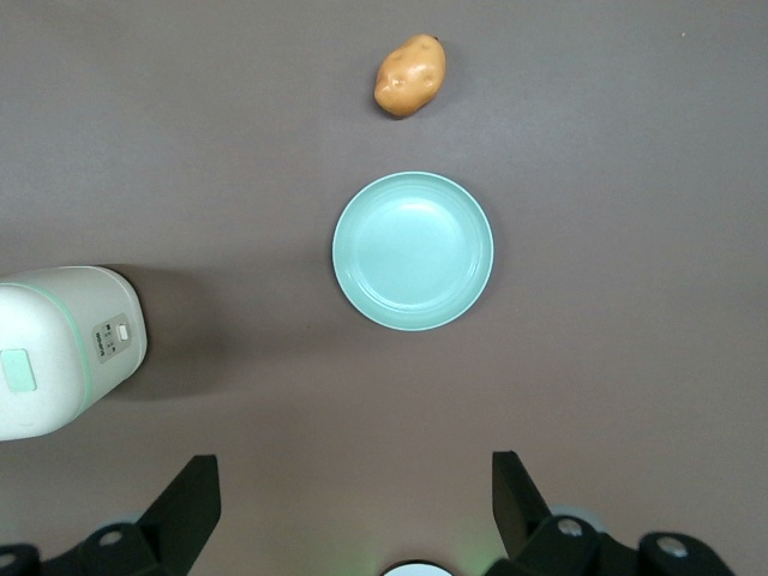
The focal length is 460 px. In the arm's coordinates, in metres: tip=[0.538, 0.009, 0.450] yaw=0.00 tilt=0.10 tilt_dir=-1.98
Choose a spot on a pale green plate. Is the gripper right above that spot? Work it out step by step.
Pale green plate: pixel (411, 249)
Going straight down, the gripper lands at: (397, 253)
Offset right in the image ≈ 0.018 m
Offset up in the image ≈ 0.005 m
Image right, in the arm's axes = (cos(yaw), sin(yaw)) = (cos(0.00), sin(0.00)) = (1.000, 0.000)
Image up, in the arm's axes = (-sin(yaw), cos(yaw)) = (0.000, 1.000)
Move = offset right × image right + offset up × image up = 0.018 × (1.000, 0.000) + 0.005 × (0.000, 1.000) = (0.018, 0.005) m
Goal = tip + move = (0.538, 0.009) + (0.018, 0.005) = (0.556, 0.014) m
Length of the move = √(0.018² + 0.005²) = 0.019 m
Lined up (within 0.02 m)? 0.019 < 0.02, so yes
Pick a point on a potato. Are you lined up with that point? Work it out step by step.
Potato: pixel (411, 76)
Going straight down, the gripper lands at: (397, 253)
Offset right in the image ≈ 0.020 m
Offset up in the image ≈ 0.201 m
Image right, in the arm's axes = (cos(yaw), sin(yaw)) = (cos(0.00), sin(0.00)) = (1.000, 0.000)
Image up, in the arm's axes = (-sin(yaw), cos(yaw)) = (0.000, 1.000)
Move = offset right × image right + offset up × image up = 0.020 × (1.000, 0.000) + 0.201 × (0.000, 1.000) = (0.020, 0.201) m
Goal = tip + move = (0.538, 0.009) + (0.020, 0.201) = (0.558, 0.210) m
Length of the move = √(0.020² + 0.201²) = 0.202 m
Lined up (within 0.02 m)? 0.202 ≥ 0.02, so no
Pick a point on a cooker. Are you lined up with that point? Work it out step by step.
Cooker: pixel (60, 348)
Going straight down, the gripper lands at: (397, 253)
Offset right in the image ≈ -0.331 m
Offset up in the image ≈ -0.065 m
Image right, in the arm's axes = (cos(yaw), sin(yaw)) = (cos(0.00), sin(0.00)) = (1.000, 0.000)
Image up, in the arm's axes = (-sin(yaw), cos(yaw)) = (0.000, 1.000)
Move = offset right × image right + offset up × image up = -0.331 × (1.000, 0.000) + (-0.065) × (0.000, 1.000) = (-0.331, -0.065) m
Goal = tip + move = (0.538, 0.009) + (-0.331, -0.065) = (0.207, -0.056) m
Length of the move = √((-0.331)² + (-0.065)²) = 0.337 m
Lined up (within 0.02 m)? 0.337 ≥ 0.02, so no
